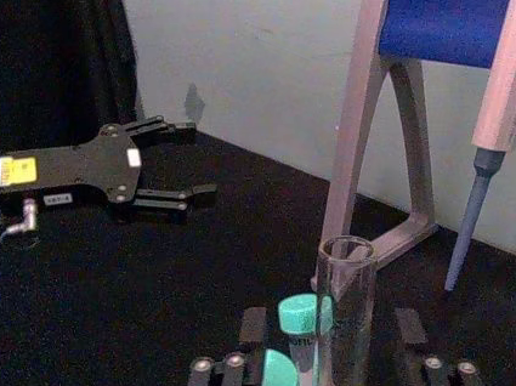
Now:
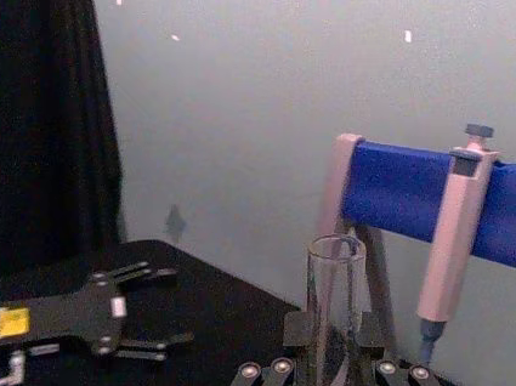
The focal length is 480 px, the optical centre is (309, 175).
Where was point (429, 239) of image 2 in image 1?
[485, 62]
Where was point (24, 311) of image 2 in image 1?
[32, 160]
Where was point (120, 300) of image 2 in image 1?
[135, 152]
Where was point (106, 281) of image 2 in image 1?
[118, 133]
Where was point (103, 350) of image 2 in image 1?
[120, 198]
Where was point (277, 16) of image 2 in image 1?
out of view
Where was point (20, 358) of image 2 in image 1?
[31, 206]
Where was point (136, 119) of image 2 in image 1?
out of view
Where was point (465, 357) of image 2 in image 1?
[509, 218]
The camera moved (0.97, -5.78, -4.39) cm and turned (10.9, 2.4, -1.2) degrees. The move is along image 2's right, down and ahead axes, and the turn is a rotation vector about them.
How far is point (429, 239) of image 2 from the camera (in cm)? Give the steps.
In image 1: (485, 62)
Lens distortion: small
With the camera's turn undone = (485, 62) rotated by (-10.9, -2.4, 1.2) degrees = (460, 160)
Shift in y = 160 - 239 = -79 px
Pixels from centre = 160 - 175 = -15 px
Depth = (focal length * move down - pixels from centre * move ahead) / shift = (480 * (-5.78) - (-15) * (-4.39)) / (-79) = (-2774.4 - 65.85) / (-79) = -2840.25 / (-79) = 36.0 cm
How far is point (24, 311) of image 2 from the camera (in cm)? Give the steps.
In image 1: (32, 160)
Lens distortion: small
With the camera's turn undone = (32, 160) rotated by (-10.9, -2.4, 1.2) degrees = (1, 246)
Shift in y = 246 - 311 = -65 px
Pixels from centre = 246 - 175 = 71 px
Depth = (focal length * move down - pixels from centre * move ahead) / shift = (480 * (-5.78) - 71 * (-4.39)) / (-65) = (-2774.4 - (-311.69)) / (-65) = -2462.71 / (-65) = 37.9 cm
